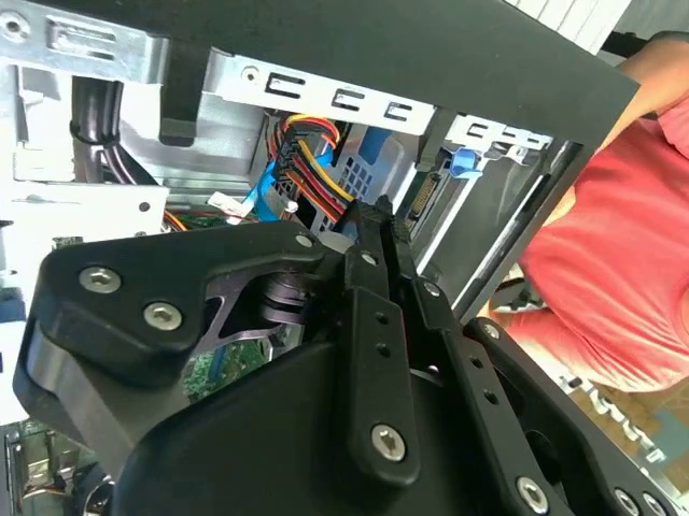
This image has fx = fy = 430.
The camera depth at point (150, 221) is 126 mm.
Point (626, 216) and point (150, 221) sit about 802 mm from each other.
Point (626, 216) lies at roughly 718 mm from the camera.
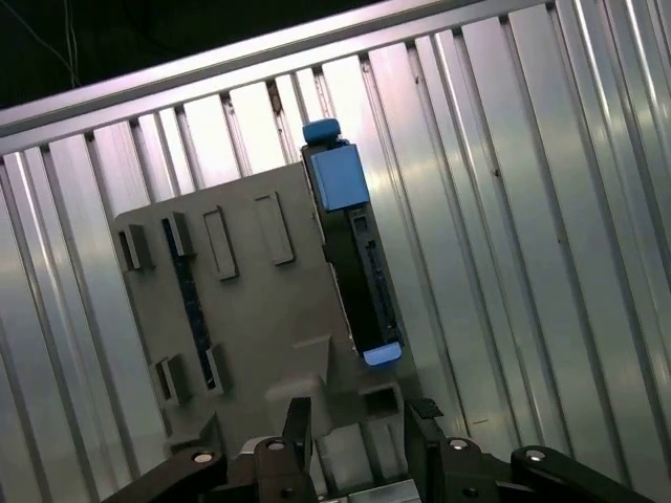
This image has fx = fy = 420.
The camera depth at point (306, 157) is 187 mm.
Point (306, 157) and point (128, 245) sit about 205 mm from each other.
Point (471, 122) lies at roughly 344 mm from the camera.
